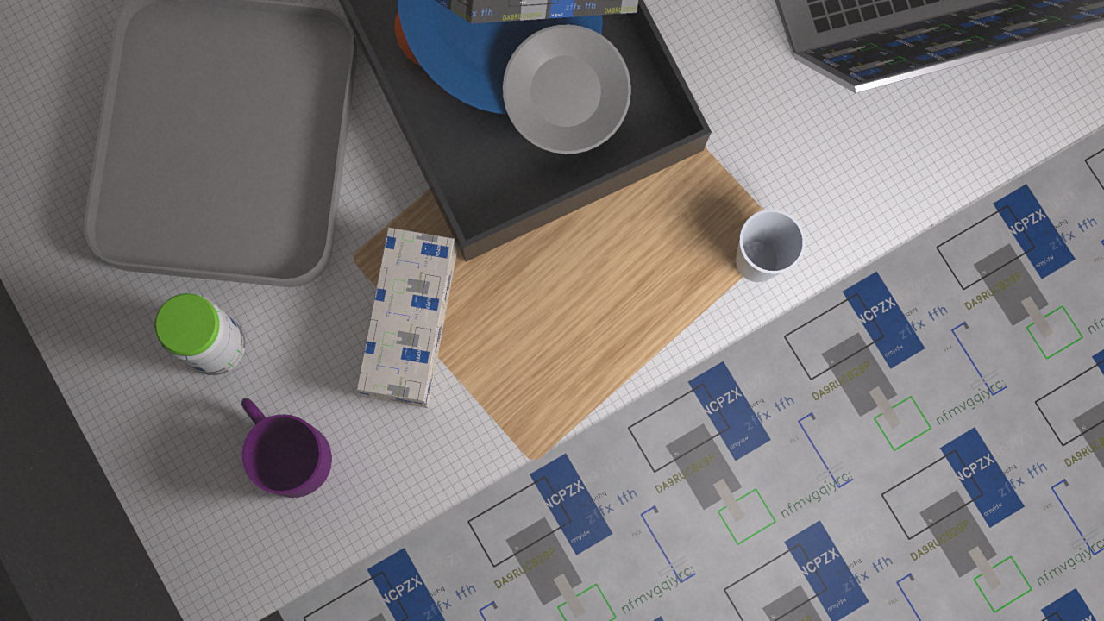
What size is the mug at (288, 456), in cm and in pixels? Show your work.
Real span ≈ 9.5 cm
Endpoints: (245, 440), (329, 472)
Span in pixels = √((329 - 245)² + (472 - 440)²) = 90 px
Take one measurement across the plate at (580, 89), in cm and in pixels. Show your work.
Real span ≈ 13.9 cm
Endpoints: (503, 89), (630, 89)
Span in pixels = 630 - 503 = 127 px
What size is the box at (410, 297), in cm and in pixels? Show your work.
Real span ≈ 18.3 cm
Endpoints: (391, 401), (422, 234)
Span in pixels = √((422 - 391)² + (401 - 234)²) = 170 px
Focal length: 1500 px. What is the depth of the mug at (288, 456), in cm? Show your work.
Depth = focal length × real span / span in pixels = 1500 × 9.5 / 90 = 158.3 cm
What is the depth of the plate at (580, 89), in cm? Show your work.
Depth = focal length × real span / span in pixels = 1500 × 13.9 / 127 = 164.2 cm
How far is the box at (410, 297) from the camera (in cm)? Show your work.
Depth = focal length × real span / span in pixels = 1500 × 18.3 / 170 = 161.5 cm
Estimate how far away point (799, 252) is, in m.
1.593
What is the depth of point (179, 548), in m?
1.623
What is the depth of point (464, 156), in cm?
170.0
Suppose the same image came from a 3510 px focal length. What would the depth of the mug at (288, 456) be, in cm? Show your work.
Depth = focal length × real span / span in pixels = 3510 × 9.5 / 90 = 370.5 cm
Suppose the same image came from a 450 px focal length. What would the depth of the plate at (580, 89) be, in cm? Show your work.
Depth = focal length × real span / span in pixels = 450 × 13.9 / 127 = 49.3 cm
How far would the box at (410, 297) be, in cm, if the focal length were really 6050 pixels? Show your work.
Depth = focal length × real span / span in pixels = 6050 × 18.3 / 170 = 651.3 cm
